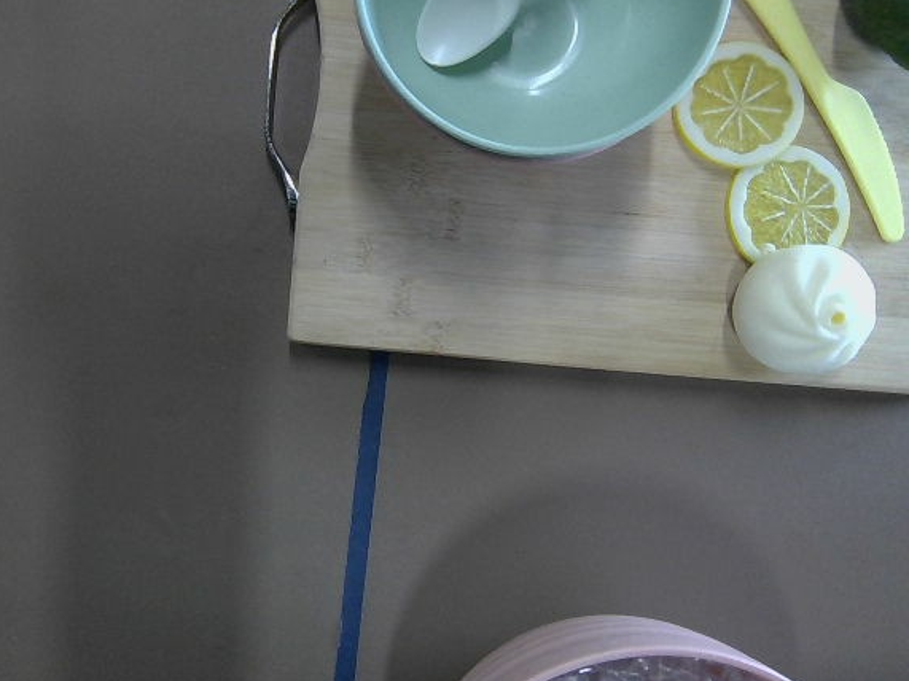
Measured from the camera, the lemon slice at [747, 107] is 0.341 meters away.
